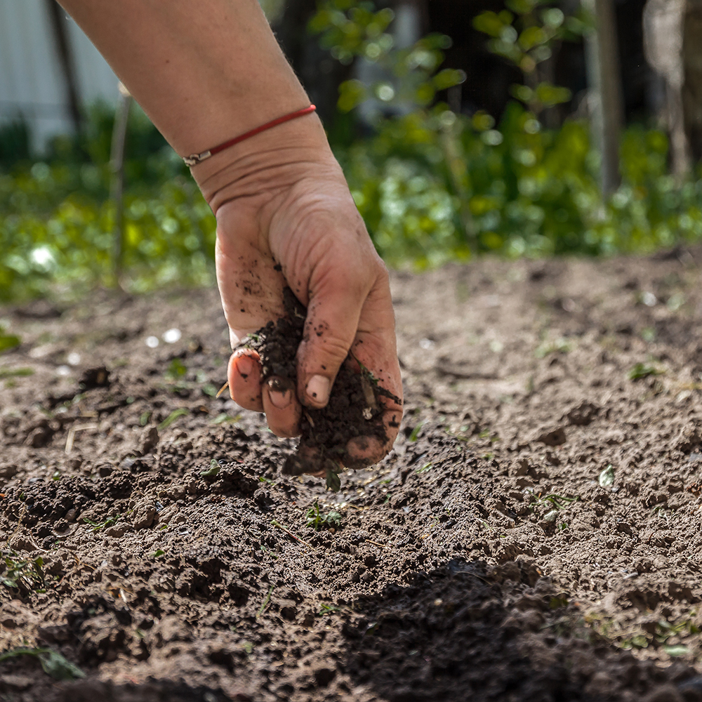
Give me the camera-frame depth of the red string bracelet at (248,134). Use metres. Around 0.477 metres.
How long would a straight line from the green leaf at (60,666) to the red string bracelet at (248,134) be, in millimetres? Around 236 millimetres.
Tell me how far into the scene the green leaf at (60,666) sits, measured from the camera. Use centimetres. Roughly 41.1 centimetres from the viewpoint.
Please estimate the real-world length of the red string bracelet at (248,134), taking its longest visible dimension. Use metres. Roughly 0.063 metres.
